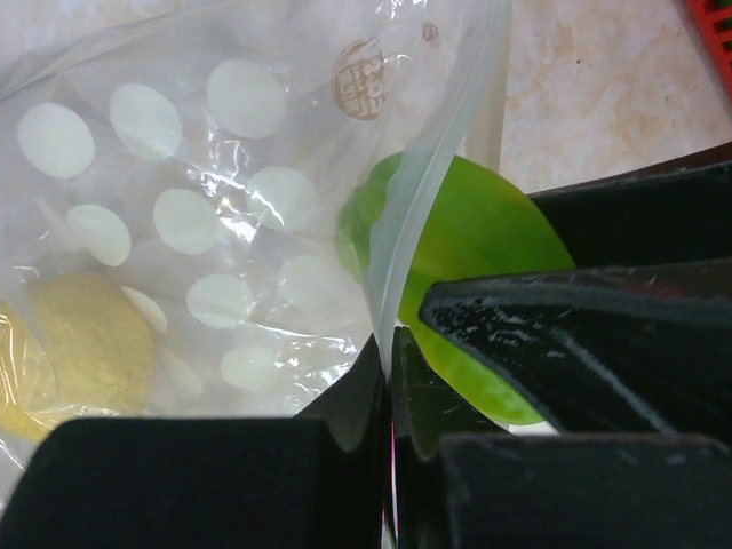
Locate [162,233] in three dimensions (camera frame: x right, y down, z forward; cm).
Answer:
(-11.2, -2.3, 28.0)

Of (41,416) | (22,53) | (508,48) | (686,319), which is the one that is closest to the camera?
(686,319)

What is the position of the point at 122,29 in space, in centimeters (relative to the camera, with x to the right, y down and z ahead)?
(-12.4, -12.6, 25.8)

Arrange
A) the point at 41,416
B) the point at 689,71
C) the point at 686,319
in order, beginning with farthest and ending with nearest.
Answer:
1. the point at 689,71
2. the point at 41,416
3. the point at 686,319

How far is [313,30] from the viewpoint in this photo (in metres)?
0.280

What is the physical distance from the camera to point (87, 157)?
10.57 inches

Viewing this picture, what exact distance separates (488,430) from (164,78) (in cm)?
26.3

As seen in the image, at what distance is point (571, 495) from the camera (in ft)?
0.100

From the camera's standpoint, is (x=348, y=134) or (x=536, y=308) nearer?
(x=536, y=308)

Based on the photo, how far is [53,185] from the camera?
0.878 feet

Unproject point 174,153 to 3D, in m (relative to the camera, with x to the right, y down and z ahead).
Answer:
(-0.104, -0.066, 0.274)

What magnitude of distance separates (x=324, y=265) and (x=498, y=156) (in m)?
0.128

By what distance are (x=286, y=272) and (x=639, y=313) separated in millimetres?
225

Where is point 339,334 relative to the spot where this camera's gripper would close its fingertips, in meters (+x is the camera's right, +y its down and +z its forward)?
(-0.024, 0.016, 0.147)

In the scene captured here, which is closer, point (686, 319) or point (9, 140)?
point (686, 319)

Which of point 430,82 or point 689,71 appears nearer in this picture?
point 430,82

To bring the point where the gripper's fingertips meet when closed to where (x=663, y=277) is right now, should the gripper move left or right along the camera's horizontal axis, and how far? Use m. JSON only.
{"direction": "right", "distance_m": 0.048}

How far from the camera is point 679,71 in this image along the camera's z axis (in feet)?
1.065

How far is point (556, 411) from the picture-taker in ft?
0.387

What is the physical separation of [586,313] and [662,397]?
22 millimetres

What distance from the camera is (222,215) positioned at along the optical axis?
284 mm

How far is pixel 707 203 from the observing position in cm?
11.4

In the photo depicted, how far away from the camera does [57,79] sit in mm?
258

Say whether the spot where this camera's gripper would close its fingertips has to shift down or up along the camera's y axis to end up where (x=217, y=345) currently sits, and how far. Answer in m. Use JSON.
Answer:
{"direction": "down", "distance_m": 0.022}

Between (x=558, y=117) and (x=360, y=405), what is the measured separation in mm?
286

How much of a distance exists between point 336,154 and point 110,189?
4.90 inches

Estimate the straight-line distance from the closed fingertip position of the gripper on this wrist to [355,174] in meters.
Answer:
0.163
